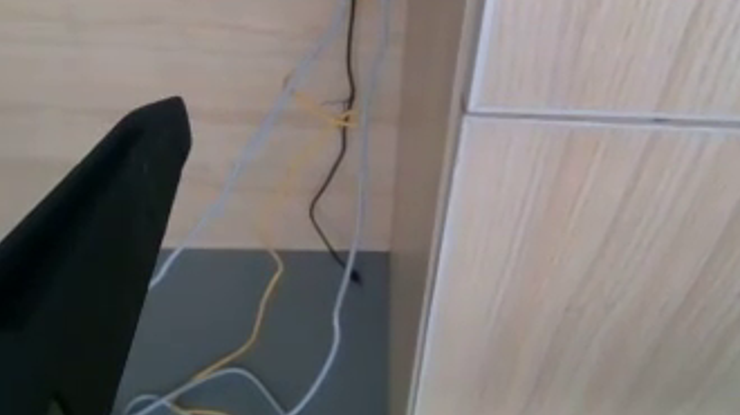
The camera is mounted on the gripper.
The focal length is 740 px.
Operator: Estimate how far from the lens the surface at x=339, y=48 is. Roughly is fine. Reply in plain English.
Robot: Its depth is about 90 centimeters.
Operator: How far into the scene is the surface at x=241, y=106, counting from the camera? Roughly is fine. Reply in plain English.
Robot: About 99 centimeters.
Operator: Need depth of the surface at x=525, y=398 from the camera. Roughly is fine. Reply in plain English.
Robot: The surface at x=525, y=398 sits about 60 centimeters away.
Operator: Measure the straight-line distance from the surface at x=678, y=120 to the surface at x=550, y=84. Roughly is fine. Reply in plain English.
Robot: 8 centimeters or so.
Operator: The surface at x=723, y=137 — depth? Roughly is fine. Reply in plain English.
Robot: 38 centimeters, roughly.
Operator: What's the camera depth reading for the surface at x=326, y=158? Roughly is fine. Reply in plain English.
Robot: Somewhere near 106 centimeters.
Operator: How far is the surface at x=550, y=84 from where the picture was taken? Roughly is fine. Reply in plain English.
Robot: Approximately 35 centimeters.
